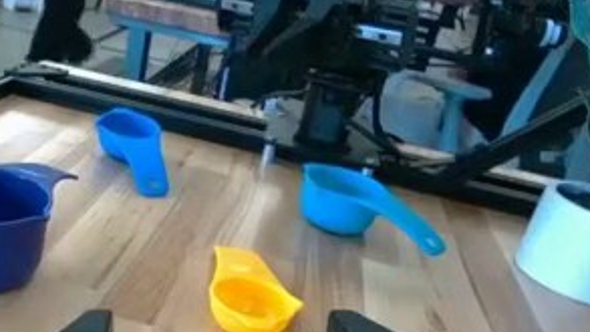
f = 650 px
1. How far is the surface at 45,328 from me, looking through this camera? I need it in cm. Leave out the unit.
35
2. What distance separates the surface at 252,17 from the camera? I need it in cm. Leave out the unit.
56
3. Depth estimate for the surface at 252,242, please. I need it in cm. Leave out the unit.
53
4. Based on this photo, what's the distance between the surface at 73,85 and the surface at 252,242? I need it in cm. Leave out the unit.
38
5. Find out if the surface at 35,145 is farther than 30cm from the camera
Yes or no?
Yes.
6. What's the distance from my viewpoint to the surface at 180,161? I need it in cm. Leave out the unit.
66
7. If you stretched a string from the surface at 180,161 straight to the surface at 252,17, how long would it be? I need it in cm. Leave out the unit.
17
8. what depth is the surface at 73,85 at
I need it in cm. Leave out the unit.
78
